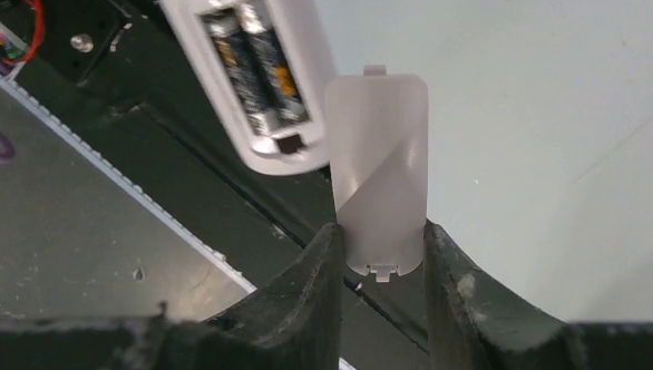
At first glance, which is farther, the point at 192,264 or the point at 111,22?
the point at 192,264

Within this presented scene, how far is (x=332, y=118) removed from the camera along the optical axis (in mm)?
129

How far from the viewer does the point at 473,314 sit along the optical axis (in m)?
0.07

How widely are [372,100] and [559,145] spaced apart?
0.27 meters

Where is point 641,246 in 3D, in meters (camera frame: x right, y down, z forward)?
(0.248, 0.049, 0.350)

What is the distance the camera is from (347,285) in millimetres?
413

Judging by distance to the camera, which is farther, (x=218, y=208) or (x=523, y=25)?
(x=218, y=208)

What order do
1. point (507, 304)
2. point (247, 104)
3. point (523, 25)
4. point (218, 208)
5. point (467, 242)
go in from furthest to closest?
point (218, 208), point (467, 242), point (523, 25), point (247, 104), point (507, 304)

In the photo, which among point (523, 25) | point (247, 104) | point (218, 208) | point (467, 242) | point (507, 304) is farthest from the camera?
point (218, 208)

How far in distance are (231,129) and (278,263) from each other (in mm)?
255

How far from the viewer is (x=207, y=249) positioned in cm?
43.1

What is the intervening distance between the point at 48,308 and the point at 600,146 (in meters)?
0.51

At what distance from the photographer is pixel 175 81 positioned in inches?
15.51

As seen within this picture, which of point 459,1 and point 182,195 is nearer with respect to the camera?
point 459,1

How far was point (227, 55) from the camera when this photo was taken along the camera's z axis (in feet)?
0.53

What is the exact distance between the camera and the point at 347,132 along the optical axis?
0.427 feet

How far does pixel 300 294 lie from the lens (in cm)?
8.9

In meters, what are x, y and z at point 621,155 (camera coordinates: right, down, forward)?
(0.222, -0.022, 0.334)

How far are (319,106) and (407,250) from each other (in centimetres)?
5.9

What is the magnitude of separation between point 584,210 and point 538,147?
0.06 m

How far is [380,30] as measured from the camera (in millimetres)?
349

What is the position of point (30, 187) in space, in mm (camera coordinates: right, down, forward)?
(-256, 2, 451)
